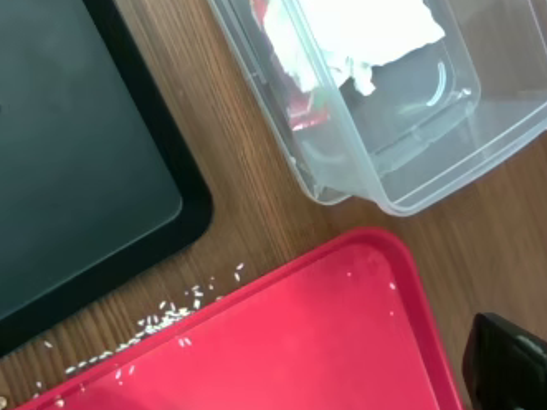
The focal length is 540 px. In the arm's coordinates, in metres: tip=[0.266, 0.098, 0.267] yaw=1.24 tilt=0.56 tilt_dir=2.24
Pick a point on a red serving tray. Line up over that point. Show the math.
Red serving tray: pixel (309, 367)
Where the gripper would land: (72, 202)
Gap right in the image: about 0.180 m
Gap up in the image: about -0.132 m
Image right, in the arm's axes = (cos(yaw), sin(yaw)) = (cos(1.24), sin(1.24)) = (0.325, 0.946)
Image up, in the arm's axes = (-sin(yaw), cos(yaw)) = (-0.946, 0.325)
Move = gap right * image right + gap up * image up = 0.180 * (0.325, 0.946) + (-0.132) * (-0.946, 0.325) = (0.183, 0.127) m
Goal = tip + move = (0.266, 0.098) + (0.183, 0.127) = (0.449, 0.225) m
Length of the move = sqrt(0.183^2 + 0.127^2) = 0.223 m
Lined up already (within 0.02 m)? 0.223 >= 0.02, so no
